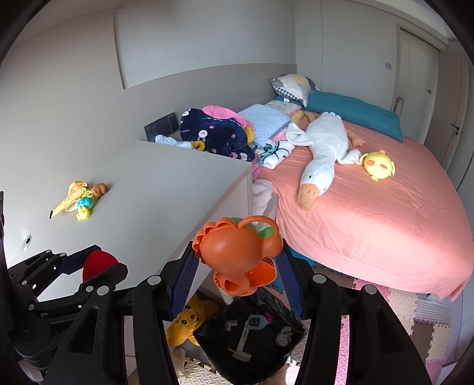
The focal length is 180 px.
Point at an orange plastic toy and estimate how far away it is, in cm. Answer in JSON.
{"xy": [239, 257], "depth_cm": 9.4}
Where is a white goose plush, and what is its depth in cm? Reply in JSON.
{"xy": [325, 136], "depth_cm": 86.4}
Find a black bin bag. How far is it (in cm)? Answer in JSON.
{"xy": [249, 340], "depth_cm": 66.5}
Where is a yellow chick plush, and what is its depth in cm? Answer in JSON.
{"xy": [377, 163], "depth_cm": 75.3}
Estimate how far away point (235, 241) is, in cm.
9.5
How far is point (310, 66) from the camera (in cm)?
199.6
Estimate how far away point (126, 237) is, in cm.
28.3
